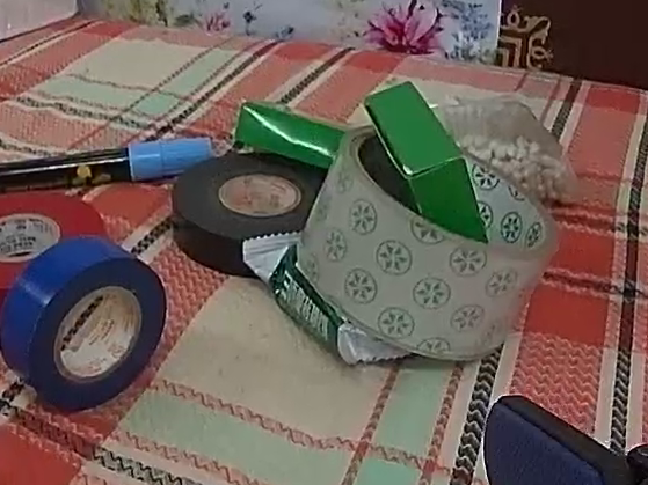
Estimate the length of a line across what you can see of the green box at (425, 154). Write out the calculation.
Actual size ≈ 6.1 cm
Edge pixels: (391, 86), (467, 238)
Size in the image = sqrt((467 - 391)^2 + (238 - 86)^2) = 170 px
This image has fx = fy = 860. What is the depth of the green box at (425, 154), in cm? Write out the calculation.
Distance = focal length * actual size / size in the image = 860 * 6.1 / 170 = 30.9 cm
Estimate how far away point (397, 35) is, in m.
0.570
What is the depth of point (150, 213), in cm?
40.4
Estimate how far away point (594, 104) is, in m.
0.496
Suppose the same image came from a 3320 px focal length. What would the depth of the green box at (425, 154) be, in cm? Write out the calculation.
Distance = focal length * actual size / size in the image = 3320 * 6.1 / 170 = 119.1 cm
